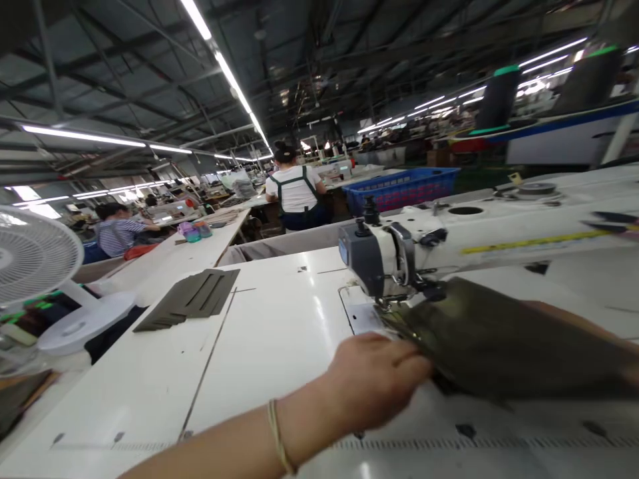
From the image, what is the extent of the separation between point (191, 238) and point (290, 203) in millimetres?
753

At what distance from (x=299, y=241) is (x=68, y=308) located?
2.960 ft

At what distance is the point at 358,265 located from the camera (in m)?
0.27

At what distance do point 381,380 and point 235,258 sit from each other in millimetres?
852

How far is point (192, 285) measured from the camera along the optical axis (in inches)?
21.50

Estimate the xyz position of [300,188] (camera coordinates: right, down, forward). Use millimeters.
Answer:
(-141, -481, 1489)

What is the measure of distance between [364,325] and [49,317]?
964 millimetres

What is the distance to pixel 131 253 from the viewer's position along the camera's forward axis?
3.761 feet

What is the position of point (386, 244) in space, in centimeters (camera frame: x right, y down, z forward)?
(7.3, 0.7, 25.2)

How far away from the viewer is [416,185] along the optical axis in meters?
1.54

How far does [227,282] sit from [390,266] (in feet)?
1.52

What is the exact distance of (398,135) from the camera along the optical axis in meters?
6.66

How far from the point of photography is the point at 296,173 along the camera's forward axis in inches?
57.48

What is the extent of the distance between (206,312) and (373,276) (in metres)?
0.40

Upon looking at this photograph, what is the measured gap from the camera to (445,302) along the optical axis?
34.2 cm

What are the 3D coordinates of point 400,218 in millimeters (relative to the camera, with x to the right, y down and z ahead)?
(97, -36, 282)

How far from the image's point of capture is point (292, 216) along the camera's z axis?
5.336ft

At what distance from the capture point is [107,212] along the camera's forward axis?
162.2 centimetres
